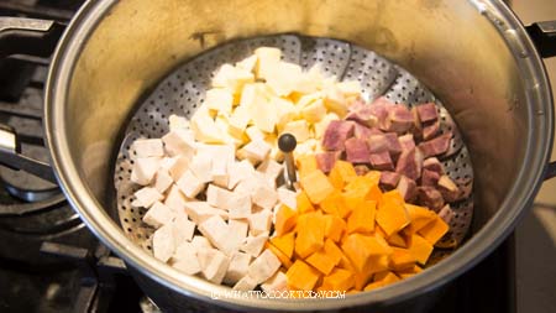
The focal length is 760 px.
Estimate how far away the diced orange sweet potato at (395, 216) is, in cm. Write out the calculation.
Endpoints: (382, 195), (401, 230)
Real span ≈ 2.2 cm
Span in pixels = √((401 - 382)² + (230 - 195)²) = 40 px
Depth = focal length · real span / span in pixels = 760 · 2.2 / 40 = 41.8 cm
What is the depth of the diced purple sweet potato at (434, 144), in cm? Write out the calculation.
Endpoints: (418, 147), (451, 133)
Real span ≈ 2.2 cm
Span in pixels = √((451 - 418)² + (147 - 133)²) = 36 px
Depth = focal length · real span / span in pixels = 760 · 2.2 / 36 = 46.4 cm
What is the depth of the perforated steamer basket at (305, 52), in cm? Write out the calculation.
Endpoints: (117, 154), (472, 167)
Real span ≈ 23.7 cm
Span in pixels = √((472 - 117)² + (167 - 154)²) = 355 px
Depth = focal length · real span / span in pixels = 760 · 23.7 / 355 = 50.7 cm
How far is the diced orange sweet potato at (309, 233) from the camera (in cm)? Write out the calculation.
Endpoints: (309, 212), (305, 258)
Real span ≈ 2.5 cm
Span in pixels = √((309 - 305)² + (258 - 212)²) = 46 px
Depth = focal length · real span / span in pixels = 760 · 2.5 / 46 = 41.3 cm
